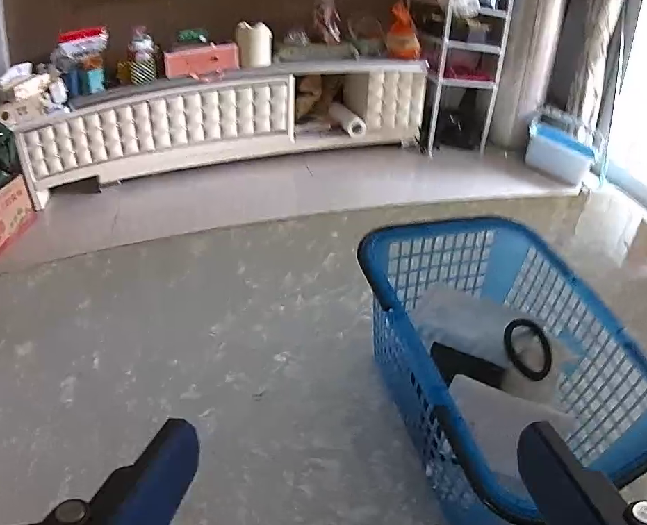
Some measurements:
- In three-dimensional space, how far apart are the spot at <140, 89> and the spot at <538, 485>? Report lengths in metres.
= 1.62
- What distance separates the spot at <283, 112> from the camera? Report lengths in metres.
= 1.62
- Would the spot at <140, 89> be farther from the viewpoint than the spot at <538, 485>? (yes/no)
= Yes.
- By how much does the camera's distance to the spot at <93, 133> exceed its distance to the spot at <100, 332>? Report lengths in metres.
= 0.97
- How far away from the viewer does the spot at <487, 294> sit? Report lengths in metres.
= 0.42
